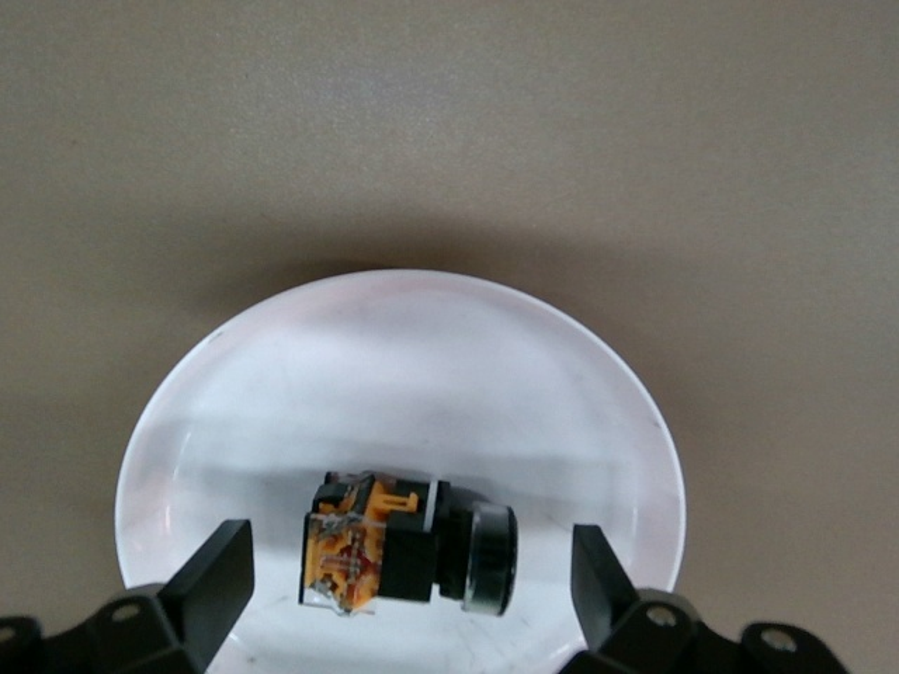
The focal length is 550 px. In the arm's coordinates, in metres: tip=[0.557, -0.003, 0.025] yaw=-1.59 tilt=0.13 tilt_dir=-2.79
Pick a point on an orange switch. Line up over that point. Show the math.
Orange switch: pixel (408, 560)
Spot straight below the gripper: (417, 535)
Gap right in the picture ≈ -0.003 m
Gap up in the picture ≈ -0.008 m
Picture right, in the arm's axes = (cos(yaw), sin(yaw)) = (cos(-1.59), sin(-1.59)) = (-0.019, -1.000)
Picture up, in the arm's axes = (-sin(yaw), cos(yaw)) = (1.000, -0.019)
Move = gap right × picture right + gap up × picture up = -0.003 × (-0.019, -1.000) + (-0.008) × (1.000, -0.019) = (-0.008, 0.003) m
New position = tip + move = (0.557, -0.003) + (-0.008, 0.003) = (0.549, 0.000) m
Length of the move = √((-0.008)² + 0.003²) = 0.009 m
Lined up before the move (within 0.02 m)? 0.009 < 0.02, so yes
